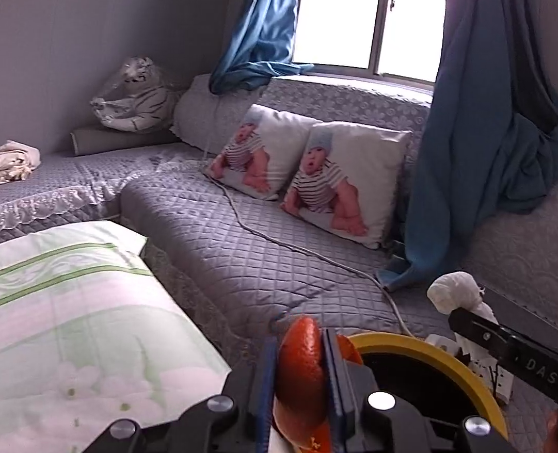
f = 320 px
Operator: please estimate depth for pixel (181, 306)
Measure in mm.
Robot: Pixel (181, 306) sits about 843 millimetres away.
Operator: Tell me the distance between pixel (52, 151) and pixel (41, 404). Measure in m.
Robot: ~2.090 metres
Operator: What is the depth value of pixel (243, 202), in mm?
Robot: Approximately 1116 millimetres.
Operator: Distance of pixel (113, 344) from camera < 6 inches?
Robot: No
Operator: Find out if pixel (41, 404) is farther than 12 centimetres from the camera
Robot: Yes
